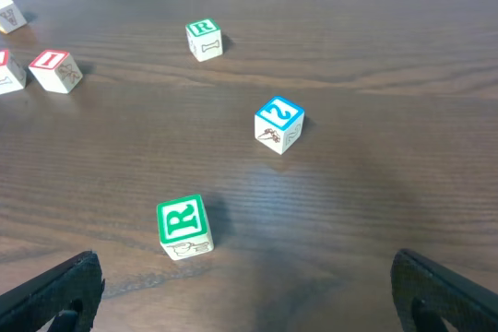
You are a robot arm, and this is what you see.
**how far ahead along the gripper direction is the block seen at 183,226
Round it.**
About 8cm, forward only.

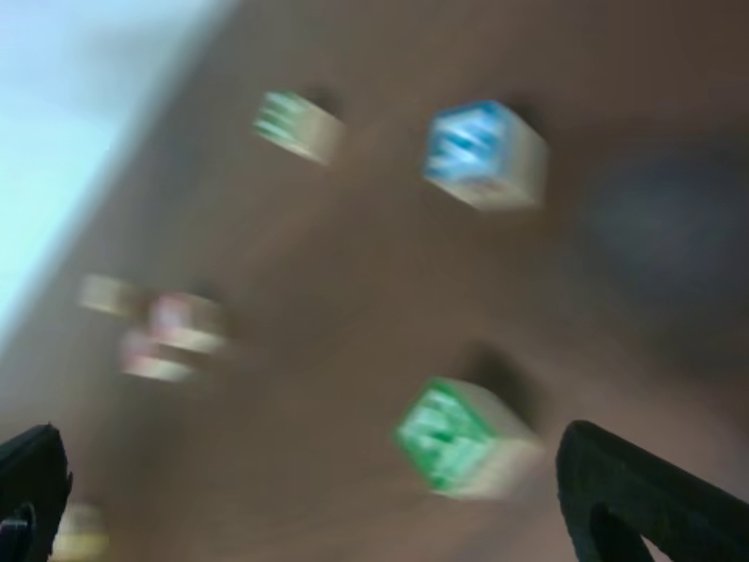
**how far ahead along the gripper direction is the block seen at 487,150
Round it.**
About 12cm, forward only.

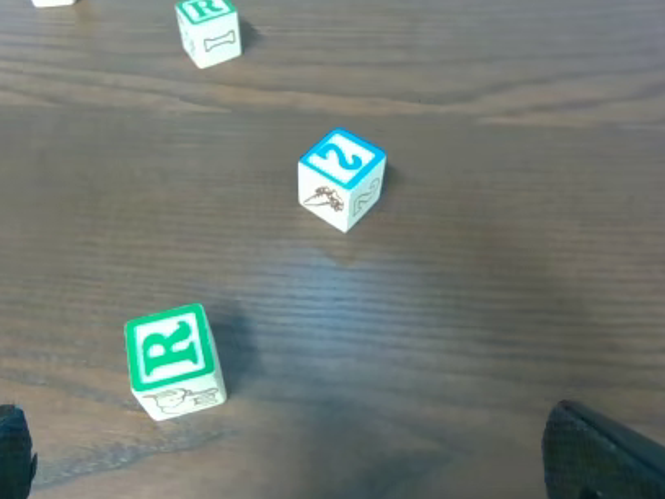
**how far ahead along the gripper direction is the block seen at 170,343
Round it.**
About 9cm, forward only.

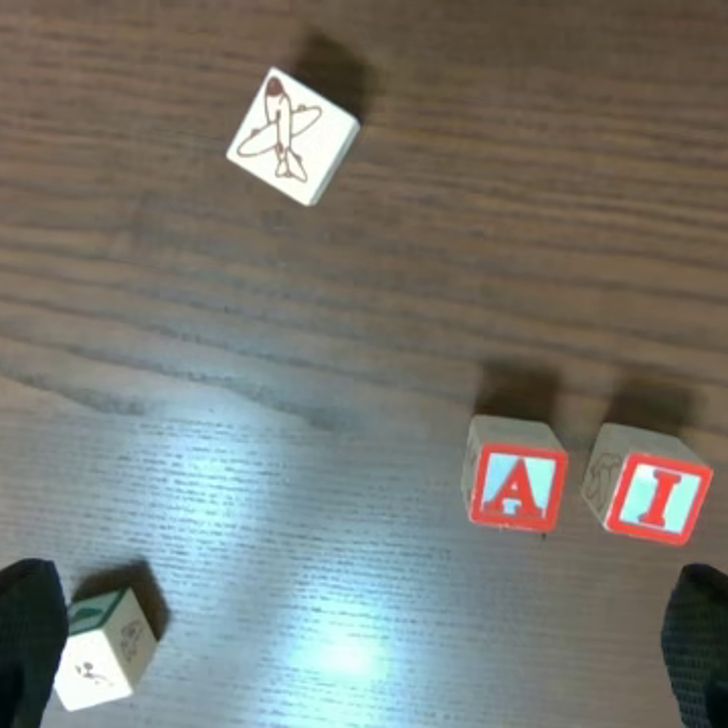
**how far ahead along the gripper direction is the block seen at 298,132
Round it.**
About 14cm, forward only.

